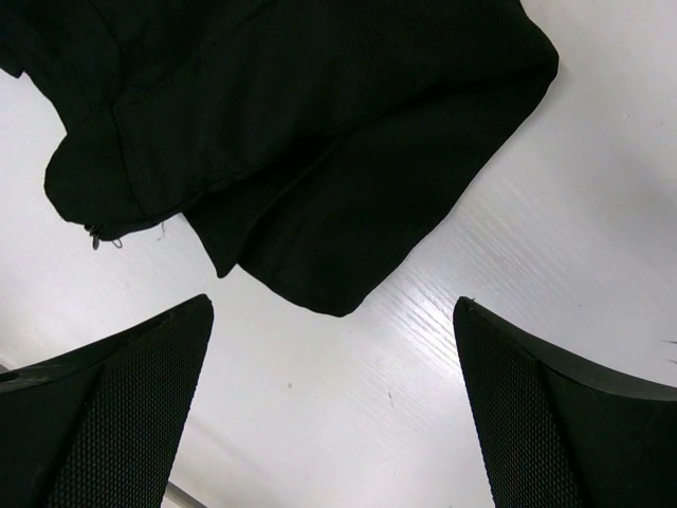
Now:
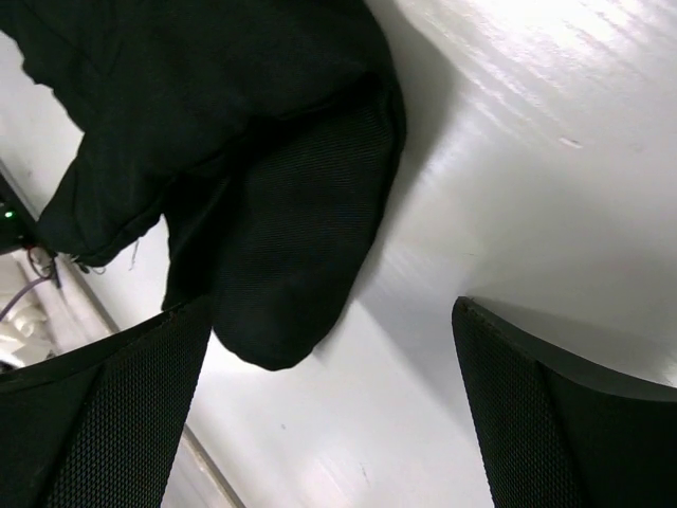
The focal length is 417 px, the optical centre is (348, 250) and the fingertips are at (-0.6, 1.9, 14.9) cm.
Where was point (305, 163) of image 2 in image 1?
[426, 123]
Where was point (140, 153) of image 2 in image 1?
[302, 108]
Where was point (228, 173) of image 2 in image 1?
[349, 131]
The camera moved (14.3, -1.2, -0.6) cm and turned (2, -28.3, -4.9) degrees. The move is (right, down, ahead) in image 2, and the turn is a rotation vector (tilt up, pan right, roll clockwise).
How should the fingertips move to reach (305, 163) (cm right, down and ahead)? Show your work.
Match in image 1: (426, 123)
Lens distortion: small
Corrected for the turn = (426, 123) rotated by (-2, 28.3, 4.9) degrees = (696, 127)
Parallax in x = 696 - 305 = 391 px
Pixels from centre = 696 - 348 = 348 px
Depth = (focal length · move right - pixels from centre · move ahead) / parallax = (417 · 14.3 - 348 · (-0.6)) / 391 = (5963.1 - (-208.8)) / 391 = 6171.9 / 391 = 15.8 cm
Right of the camera = (x - centre x) · depth / focal length = (305 - 348) · 15.8 / 417 = -1.6 cm
Down from the camera = (y - centre y) · depth / focal length = (163 - 250) · 15.8 / 417 = -3.3 cm
From the fingertips = (right, down, depth) - fingertips = (-1.6, -3.3, 15.8) - (-0.6, 1.9, 14.9) = (-1.0, -5.2, 0.9) cm
Between the fingers? no
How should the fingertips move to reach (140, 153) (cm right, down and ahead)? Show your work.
Match in image 1: (302, 108)
Lens distortion: small
Corrected for the turn = (302, 108) rotated by (-2, 28.3, 4.9) degrees = (529, 120)
Parallax in x = 529 - 140 = 389 px
Pixels from centre = 529 - 348 = 181 px
Depth = (focal length · move right - pixels from centre · move ahead) / parallax = (417 · 14.3 - 181 · (-0.6)) / 389 = (5963.1 - (-108.6)) / 389 = 6071.7 / 389 = 15.6 cm
Right of the camera = (x - centre x) · depth / focal length = (140 - 348) · 15.6 / 417 = -7.8 cm
Down from the camera = (y - centre y) · depth / focal length = (153 - 250) · 15.6 / 417 = -3.6 cm
From the fingertips = (right, down, depth) - fingertips = (-7.8, -3.6, 15.6) - (-0.6, 1.9, 14.9) = (-7.2, -5.5, 0.7) cm
Between the fingers? no
